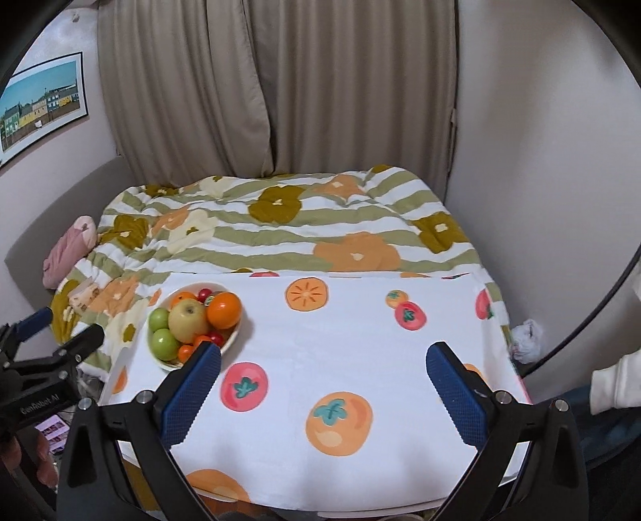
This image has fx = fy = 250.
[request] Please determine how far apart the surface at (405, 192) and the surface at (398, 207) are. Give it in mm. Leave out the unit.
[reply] 86
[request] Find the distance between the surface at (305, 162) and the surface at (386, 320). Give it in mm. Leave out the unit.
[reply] 1161
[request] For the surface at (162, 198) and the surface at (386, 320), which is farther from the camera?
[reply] surface at (162, 198)
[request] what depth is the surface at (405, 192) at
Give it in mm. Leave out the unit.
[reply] 1029
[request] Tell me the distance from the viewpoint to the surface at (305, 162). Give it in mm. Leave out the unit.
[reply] 1303
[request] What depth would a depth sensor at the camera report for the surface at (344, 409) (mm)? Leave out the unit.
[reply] 304
